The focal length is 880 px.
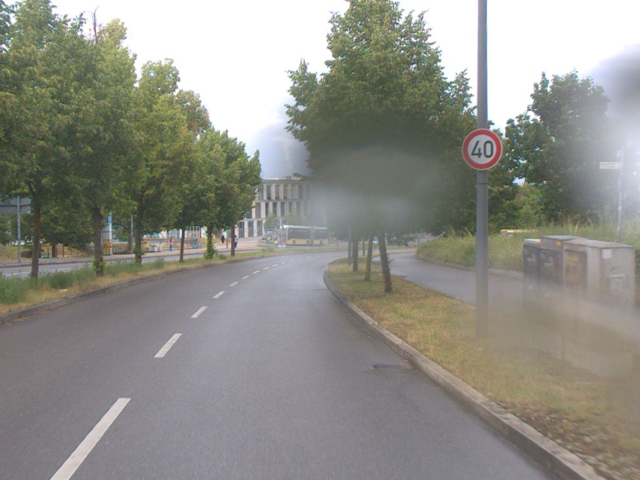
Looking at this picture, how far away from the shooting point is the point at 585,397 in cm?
835

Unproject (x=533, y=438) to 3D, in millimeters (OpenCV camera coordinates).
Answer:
(1601, 1422, 6674)

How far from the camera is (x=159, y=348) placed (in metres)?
12.5

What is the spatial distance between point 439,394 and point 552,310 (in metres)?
2.76

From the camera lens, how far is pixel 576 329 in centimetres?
1029

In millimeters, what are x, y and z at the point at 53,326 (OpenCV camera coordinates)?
(-4647, 1449, 15124)

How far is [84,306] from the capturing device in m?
19.5

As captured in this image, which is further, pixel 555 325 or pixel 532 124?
pixel 532 124

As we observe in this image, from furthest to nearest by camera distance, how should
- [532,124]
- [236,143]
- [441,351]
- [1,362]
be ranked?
[236,143]
[532,124]
[441,351]
[1,362]

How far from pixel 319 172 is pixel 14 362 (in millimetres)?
27089

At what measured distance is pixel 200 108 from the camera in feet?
129

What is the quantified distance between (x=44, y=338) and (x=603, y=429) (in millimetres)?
9188

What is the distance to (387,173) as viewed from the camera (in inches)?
900

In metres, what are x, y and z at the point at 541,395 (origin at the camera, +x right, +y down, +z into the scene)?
(2.07, 1.39, 8.34)

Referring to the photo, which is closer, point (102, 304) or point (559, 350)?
point (559, 350)

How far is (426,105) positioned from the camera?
20.6m

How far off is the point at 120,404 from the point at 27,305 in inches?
402

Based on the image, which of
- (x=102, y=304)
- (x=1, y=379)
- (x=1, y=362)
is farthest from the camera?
(x=102, y=304)

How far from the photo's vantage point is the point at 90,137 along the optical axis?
22.2 metres

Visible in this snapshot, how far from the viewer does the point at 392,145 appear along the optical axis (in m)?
21.4

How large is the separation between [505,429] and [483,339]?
5916 millimetres

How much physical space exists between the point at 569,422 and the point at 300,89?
17.1 meters

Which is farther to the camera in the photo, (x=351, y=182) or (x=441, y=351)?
(x=351, y=182)
